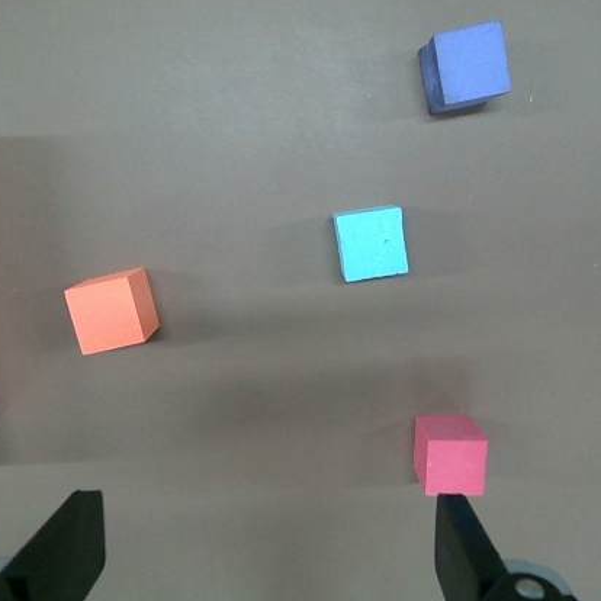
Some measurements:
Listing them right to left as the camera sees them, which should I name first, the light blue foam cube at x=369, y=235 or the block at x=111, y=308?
The light blue foam cube.
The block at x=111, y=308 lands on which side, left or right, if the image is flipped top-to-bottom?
Left.
